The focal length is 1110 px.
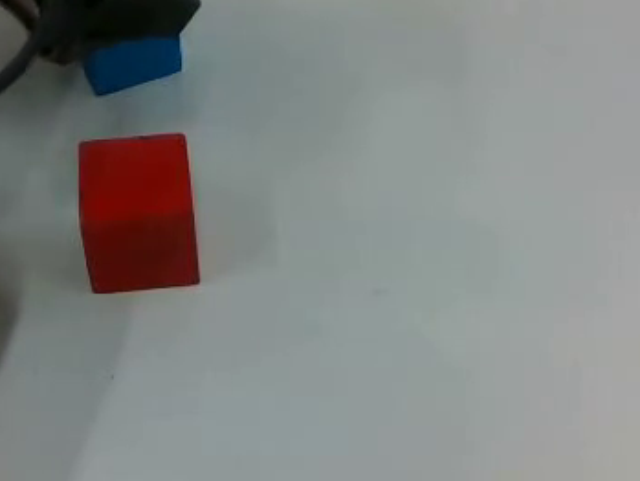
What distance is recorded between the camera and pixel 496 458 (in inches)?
17.29

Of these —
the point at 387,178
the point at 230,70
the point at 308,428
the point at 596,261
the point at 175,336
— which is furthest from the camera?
the point at 230,70

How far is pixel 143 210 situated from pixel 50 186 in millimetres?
96

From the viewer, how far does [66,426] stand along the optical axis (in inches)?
17.45

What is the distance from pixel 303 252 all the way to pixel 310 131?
0.08 m

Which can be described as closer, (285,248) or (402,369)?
(402,369)

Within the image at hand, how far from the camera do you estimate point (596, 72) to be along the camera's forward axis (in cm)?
59.4

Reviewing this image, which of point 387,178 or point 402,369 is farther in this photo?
point 387,178

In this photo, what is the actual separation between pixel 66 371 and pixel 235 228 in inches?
4.20

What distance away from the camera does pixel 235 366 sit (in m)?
0.47

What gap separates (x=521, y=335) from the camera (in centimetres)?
48.0

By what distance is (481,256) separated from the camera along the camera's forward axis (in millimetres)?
509

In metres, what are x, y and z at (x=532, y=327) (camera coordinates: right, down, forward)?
(0.090, 0.037, 0.482)

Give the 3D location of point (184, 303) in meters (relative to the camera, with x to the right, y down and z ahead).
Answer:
(-0.060, 0.028, 0.487)

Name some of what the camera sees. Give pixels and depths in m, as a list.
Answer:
- red cube (136, 212): 0.458 m
- blue cube (132, 63): 0.573 m

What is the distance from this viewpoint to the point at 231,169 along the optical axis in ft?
1.78

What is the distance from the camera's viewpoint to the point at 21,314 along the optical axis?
481mm

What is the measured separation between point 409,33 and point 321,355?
0.22m
